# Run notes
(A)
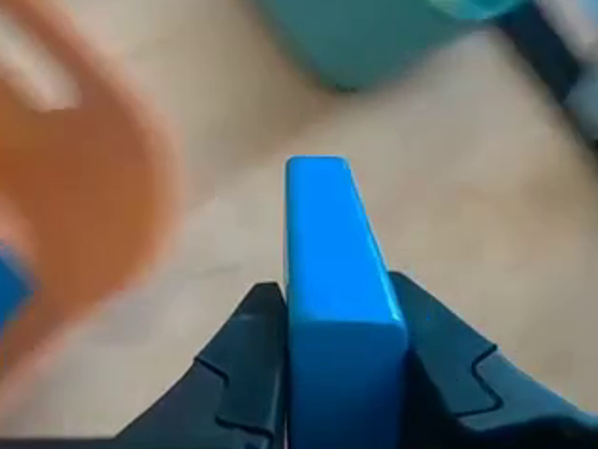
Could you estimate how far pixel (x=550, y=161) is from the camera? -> 0.552 meters.
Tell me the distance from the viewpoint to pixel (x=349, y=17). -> 0.371 meters.
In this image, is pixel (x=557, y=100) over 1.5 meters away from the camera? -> No.
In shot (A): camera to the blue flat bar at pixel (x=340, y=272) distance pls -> 0.089 meters.
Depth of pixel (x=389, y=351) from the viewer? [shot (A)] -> 0.079 meters.
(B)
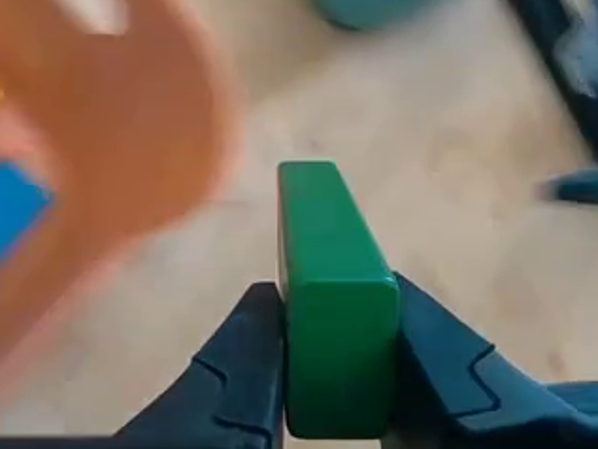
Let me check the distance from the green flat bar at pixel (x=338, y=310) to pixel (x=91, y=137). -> 0.202 meters.
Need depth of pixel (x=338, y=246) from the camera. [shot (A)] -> 0.097 meters.
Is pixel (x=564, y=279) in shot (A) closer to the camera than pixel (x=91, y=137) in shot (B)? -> No.
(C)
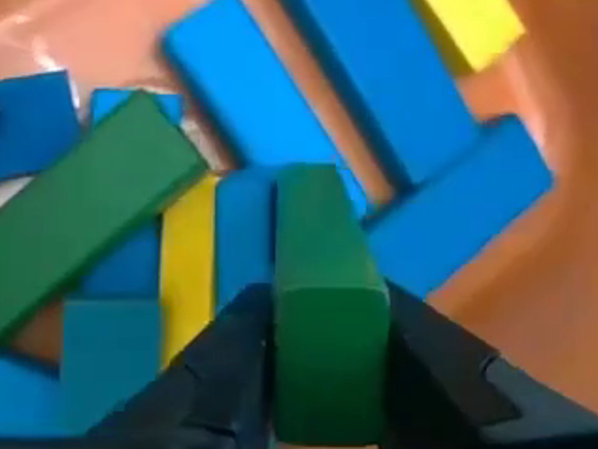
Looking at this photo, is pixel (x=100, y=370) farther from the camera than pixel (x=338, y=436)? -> Yes.
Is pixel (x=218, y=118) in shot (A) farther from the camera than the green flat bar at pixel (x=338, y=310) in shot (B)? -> Yes.
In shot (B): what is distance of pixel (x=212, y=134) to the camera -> 0.206 meters.
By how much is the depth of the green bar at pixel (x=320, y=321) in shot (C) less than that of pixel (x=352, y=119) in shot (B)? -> 0.338 meters.
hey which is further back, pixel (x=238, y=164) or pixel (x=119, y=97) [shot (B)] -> Pixel (x=238, y=164).
